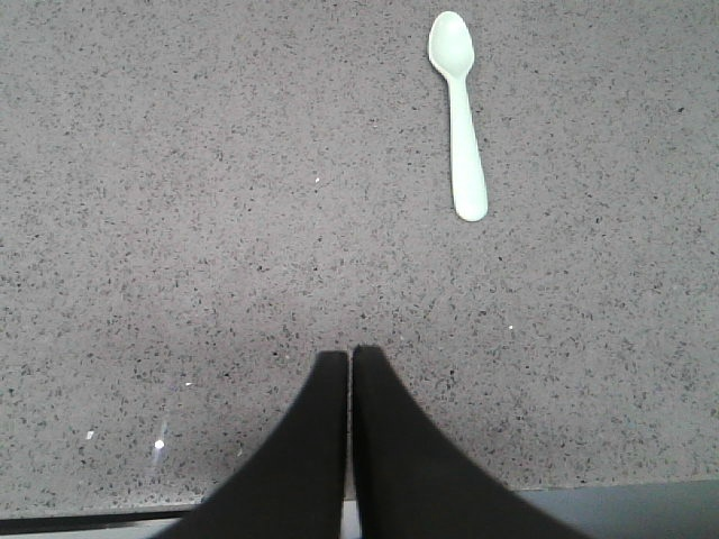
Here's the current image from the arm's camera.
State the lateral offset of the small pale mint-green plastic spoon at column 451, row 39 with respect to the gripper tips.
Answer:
right by 7.9 centimeters
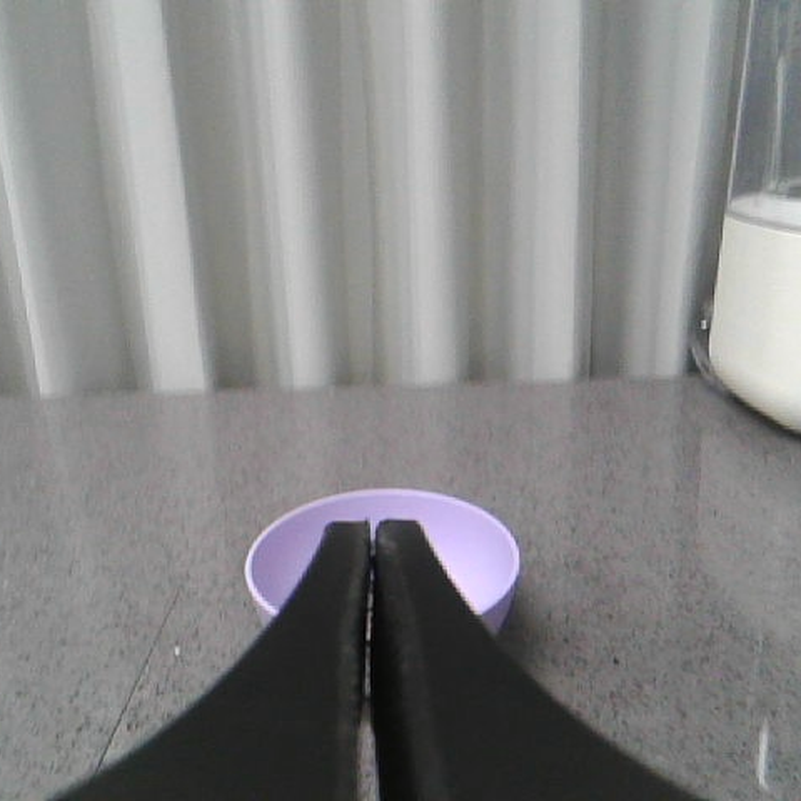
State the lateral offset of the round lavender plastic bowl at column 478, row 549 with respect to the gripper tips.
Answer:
right by 5.6 centimeters
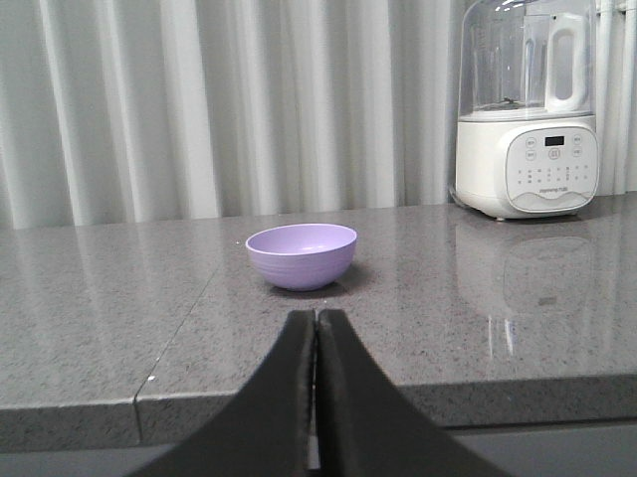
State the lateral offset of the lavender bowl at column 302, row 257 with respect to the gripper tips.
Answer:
left by 1.6 centimeters
